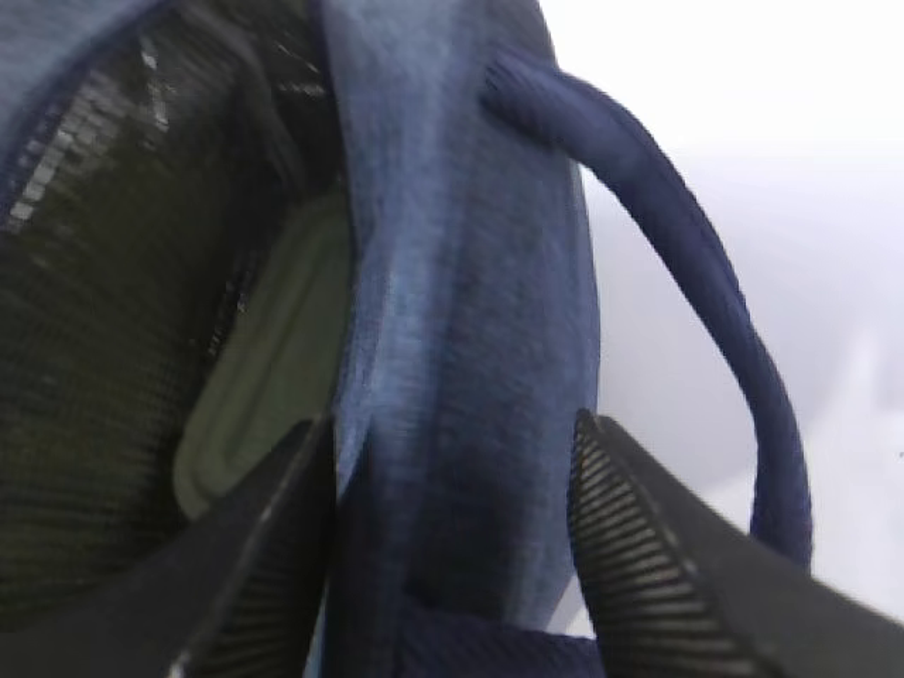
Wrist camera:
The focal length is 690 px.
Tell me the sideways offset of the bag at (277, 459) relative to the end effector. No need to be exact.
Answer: 1 inch to the left.
